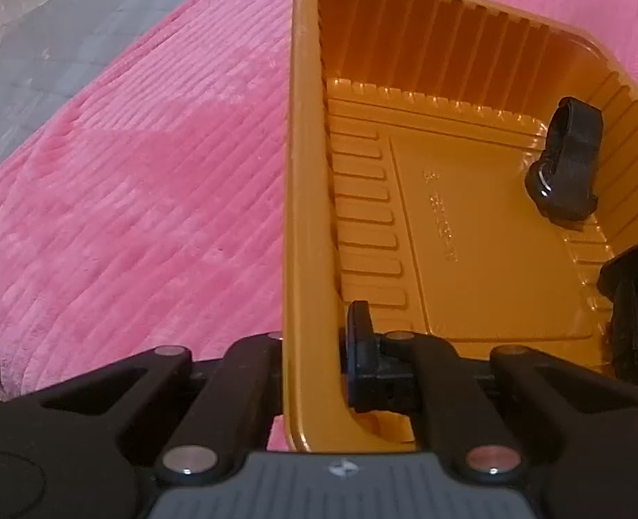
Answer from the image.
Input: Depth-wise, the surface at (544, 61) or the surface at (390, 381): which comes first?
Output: surface at (390, 381)
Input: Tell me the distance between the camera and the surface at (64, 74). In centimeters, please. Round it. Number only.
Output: 58
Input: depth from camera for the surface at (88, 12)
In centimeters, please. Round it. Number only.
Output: 70
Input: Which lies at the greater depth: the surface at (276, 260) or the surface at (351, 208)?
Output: surface at (276, 260)
